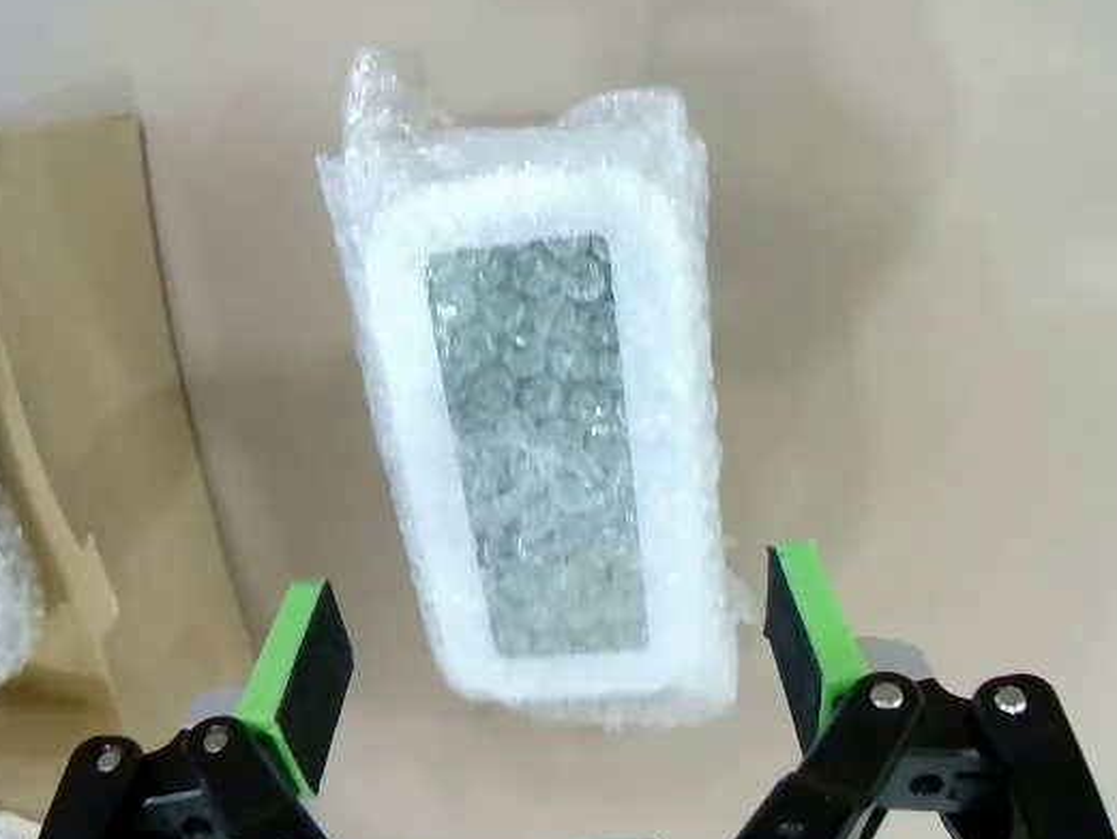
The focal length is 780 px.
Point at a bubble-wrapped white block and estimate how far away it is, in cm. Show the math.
Location: (526, 262)
Edges: (368, 397), (711, 376)
Size in pixels = √((711 - 368)² + (397 - 376)²) = 344 px
Actual size ≈ 7.8 cm
Distance = focal length × actual size / size in pixels = 780 × 7.8 / 344 = 17.7 cm
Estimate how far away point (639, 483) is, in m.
0.177
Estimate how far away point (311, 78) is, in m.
0.209
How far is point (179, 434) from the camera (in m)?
0.233
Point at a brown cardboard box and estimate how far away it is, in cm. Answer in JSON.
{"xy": [11, 237], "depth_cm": 15.5}
